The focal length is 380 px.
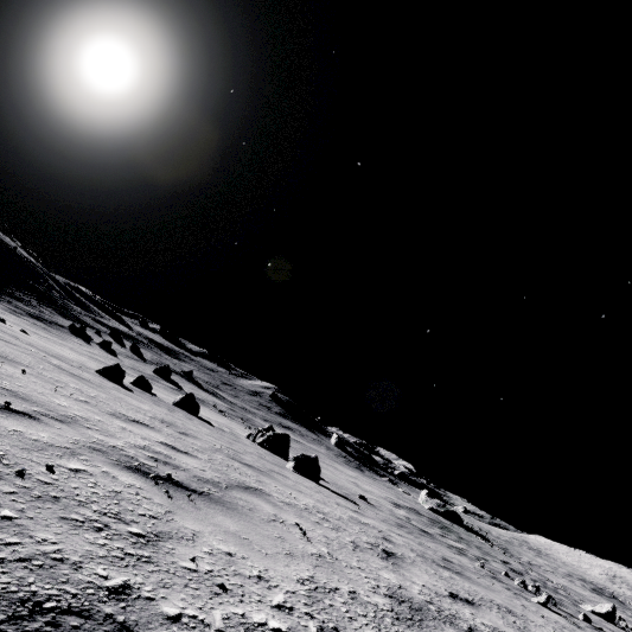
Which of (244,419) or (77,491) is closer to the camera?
(77,491)

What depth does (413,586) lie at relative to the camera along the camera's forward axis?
156 inches

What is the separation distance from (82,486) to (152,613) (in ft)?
3.90

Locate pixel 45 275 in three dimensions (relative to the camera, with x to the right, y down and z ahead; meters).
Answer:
(-39.81, -5.65, 56.99)

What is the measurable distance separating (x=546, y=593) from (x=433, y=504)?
52759 mm

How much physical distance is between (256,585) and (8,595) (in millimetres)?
1284

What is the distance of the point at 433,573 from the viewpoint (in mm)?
5413

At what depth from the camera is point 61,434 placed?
3.19m

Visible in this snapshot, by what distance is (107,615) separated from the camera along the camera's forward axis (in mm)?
1315

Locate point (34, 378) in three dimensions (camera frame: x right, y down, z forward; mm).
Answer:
(-3752, 867, 5135)

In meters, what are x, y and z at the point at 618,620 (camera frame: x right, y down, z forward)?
(23.27, 23.56, 28.09)

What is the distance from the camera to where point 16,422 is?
9.56 feet

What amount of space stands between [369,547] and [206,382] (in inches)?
3054

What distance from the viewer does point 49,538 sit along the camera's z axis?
1604 mm

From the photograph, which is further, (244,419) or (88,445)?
(244,419)

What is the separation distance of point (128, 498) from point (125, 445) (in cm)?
162

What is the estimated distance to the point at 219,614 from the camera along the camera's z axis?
1641 millimetres

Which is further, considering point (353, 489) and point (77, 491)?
point (353, 489)

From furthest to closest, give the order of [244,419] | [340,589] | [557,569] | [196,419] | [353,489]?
[557,569], [244,419], [353,489], [196,419], [340,589]

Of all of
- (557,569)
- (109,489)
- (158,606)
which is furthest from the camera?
(557,569)

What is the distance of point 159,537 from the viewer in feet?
6.96

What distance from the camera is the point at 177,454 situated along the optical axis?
15.8ft

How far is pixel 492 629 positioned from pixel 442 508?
61509 mm
